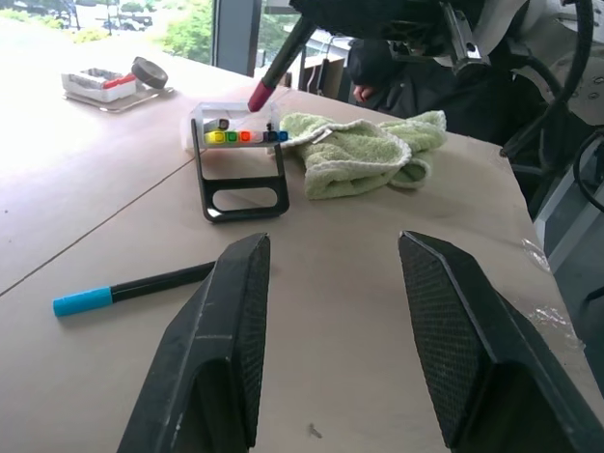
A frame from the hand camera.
### Where in the image do you see a pen holder, and how far from the camera (in centimetres)?
(242, 165), 40.7 cm

### What's the 3D distance the surface at (33, 425) to the surface at (166, 299) in centimetres?
9.2 cm

### Locate a blue pen and estimate the distance from the camera (centimetres).
(139, 285), 24.2 cm

### Which has the lower depth value, the surface at (567, 90) or the surface at (416, 176)?
The surface at (567, 90)

